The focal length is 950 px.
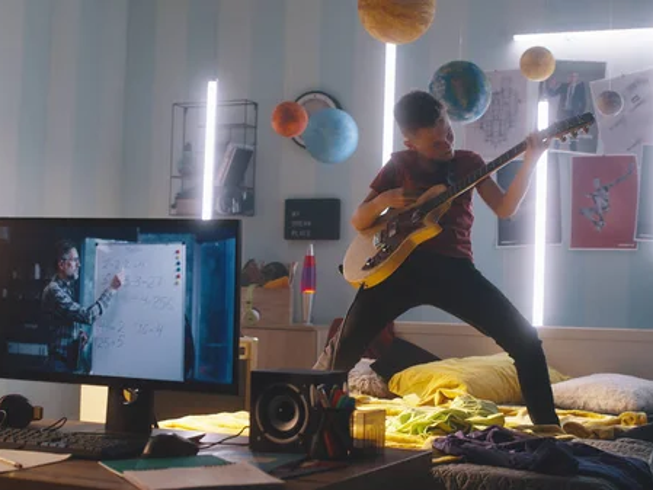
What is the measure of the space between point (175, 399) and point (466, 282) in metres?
1.18

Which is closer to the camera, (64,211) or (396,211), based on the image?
(396,211)

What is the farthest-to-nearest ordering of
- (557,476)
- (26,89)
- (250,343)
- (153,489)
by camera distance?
(26,89) → (250,343) → (557,476) → (153,489)

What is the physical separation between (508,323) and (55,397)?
301 centimetres

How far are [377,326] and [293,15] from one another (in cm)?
267

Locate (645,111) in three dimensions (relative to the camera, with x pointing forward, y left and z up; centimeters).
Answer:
(441, -150, 63)

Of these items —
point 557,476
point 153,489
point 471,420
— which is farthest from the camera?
point 471,420

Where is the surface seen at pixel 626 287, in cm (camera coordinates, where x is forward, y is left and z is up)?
(444, -142, -20)

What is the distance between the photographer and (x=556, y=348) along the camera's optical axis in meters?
4.07

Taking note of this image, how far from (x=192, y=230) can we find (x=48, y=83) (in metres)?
3.75

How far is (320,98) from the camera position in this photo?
5087 millimetres

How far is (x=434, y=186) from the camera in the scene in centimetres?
321

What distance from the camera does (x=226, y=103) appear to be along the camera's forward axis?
537cm

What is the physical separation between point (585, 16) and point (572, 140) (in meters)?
0.61

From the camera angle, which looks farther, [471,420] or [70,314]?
[471,420]

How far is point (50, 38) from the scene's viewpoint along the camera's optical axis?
5.18m

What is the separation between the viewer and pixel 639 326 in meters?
4.41

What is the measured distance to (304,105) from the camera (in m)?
5.13

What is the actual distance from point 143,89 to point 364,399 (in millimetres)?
2840

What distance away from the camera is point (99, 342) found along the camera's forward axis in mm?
1818

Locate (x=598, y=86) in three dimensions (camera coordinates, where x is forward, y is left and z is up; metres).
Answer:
(4.50, -1.30, 0.76)

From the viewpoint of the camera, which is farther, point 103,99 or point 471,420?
point 103,99

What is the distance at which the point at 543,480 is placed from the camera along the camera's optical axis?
215 cm
